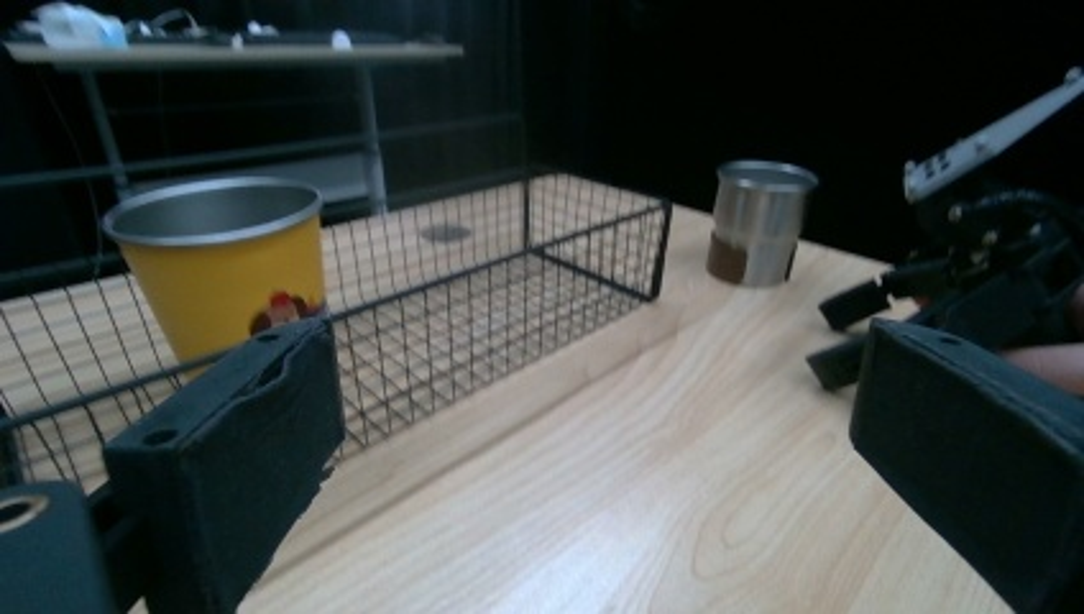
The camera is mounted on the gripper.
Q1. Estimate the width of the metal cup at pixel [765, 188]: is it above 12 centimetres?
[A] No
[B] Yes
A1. [A] No

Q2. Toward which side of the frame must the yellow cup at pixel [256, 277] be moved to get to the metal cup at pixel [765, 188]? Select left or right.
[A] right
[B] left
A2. [A] right

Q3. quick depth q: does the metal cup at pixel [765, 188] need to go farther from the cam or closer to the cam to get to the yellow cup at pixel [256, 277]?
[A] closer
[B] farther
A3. [A] closer

